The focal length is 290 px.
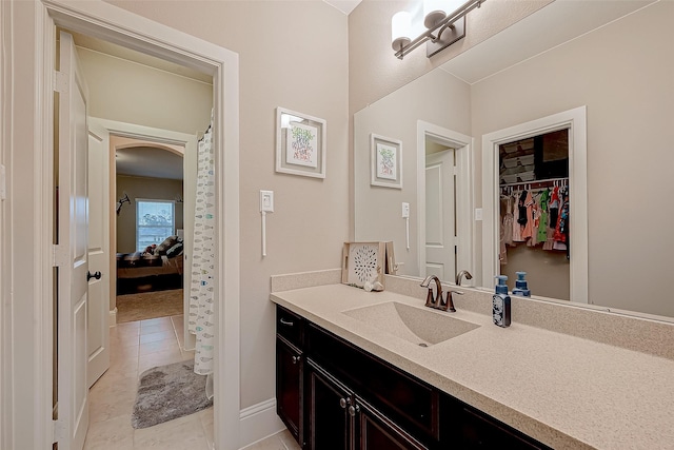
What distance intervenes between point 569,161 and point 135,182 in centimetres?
1033

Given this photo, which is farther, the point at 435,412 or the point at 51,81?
the point at 51,81

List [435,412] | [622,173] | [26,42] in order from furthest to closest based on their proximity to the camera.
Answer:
[26,42] → [622,173] → [435,412]

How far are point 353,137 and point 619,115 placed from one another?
1371 millimetres

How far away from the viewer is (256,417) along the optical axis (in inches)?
63.6

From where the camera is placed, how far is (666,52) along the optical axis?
83 cm

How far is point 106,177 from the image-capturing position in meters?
2.69

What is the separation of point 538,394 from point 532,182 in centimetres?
81

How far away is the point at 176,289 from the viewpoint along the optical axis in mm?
5512

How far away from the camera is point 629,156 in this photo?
909 millimetres

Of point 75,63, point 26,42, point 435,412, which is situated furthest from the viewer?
point 75,63

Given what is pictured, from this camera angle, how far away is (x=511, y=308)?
3.68ft

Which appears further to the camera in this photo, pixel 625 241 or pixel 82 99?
pixel 82 99

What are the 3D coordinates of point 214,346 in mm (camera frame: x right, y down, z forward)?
(-677, 668, 1576)

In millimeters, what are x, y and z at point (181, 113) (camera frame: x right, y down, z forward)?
(-1638, -1177, 3012)

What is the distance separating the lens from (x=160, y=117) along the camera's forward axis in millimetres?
2889

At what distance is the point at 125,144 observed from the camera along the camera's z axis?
354 centimetres

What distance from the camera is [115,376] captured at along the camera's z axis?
2.34 m

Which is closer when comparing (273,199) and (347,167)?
(273,199)

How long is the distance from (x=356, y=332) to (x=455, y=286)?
63cm

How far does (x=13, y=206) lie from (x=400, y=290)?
175 cm

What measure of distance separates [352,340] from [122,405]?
1.98m

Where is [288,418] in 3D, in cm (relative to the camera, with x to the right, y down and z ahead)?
(-26, 105, 154)
